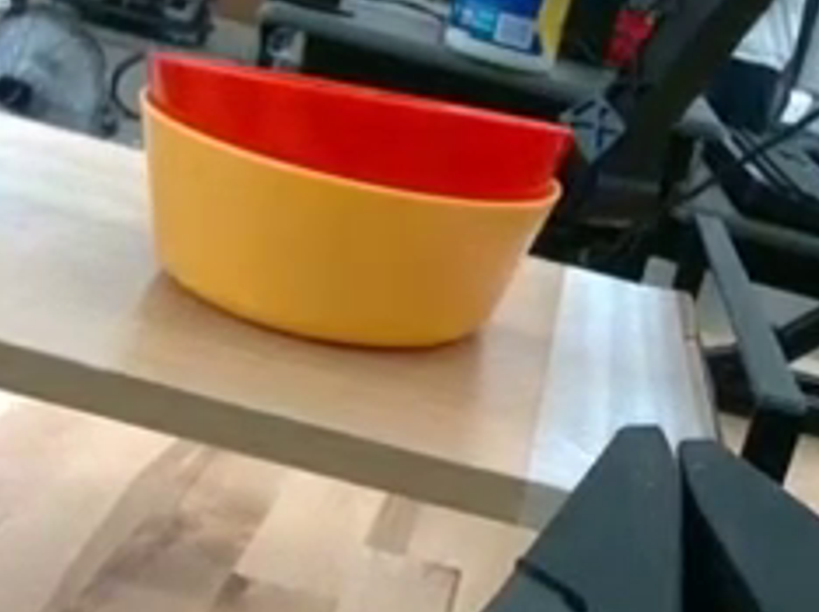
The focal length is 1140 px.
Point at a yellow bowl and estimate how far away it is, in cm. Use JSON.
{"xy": [344, 246], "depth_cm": 27.6}
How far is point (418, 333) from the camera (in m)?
0.30
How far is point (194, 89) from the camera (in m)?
0.31
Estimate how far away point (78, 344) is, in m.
0.26
